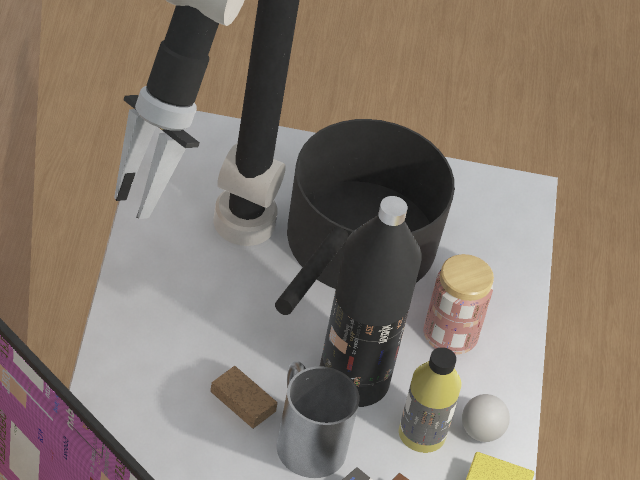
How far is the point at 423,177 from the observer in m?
2.729

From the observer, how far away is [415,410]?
2.462 metres

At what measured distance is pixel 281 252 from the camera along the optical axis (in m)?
2.688

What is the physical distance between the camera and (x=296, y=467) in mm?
2457

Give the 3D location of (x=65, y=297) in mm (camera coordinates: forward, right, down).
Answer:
(3547, -425, 96)

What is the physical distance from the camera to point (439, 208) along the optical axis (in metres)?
2.709

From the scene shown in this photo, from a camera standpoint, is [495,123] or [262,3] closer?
[262,3]

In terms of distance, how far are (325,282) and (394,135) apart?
8.41 inches

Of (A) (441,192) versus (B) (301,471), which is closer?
(B) (301,471)

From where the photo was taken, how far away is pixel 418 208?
9.067 feet

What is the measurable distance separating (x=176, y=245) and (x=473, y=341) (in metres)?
0.393

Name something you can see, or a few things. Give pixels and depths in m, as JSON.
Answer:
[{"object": "mug", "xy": [321, 404], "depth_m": 2.490}, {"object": "box", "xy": [243, 397], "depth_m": 2.504}]

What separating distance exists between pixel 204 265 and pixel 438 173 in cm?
31.9

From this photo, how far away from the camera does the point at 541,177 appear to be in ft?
9.304

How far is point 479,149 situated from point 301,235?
1.309m

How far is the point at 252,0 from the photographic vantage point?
4.090 metres

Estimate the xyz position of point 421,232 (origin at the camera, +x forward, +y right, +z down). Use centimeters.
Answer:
(259.1, 12.4, -0.9)

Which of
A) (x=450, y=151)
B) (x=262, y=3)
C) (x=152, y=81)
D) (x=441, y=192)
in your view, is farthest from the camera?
(x=450, y=151)
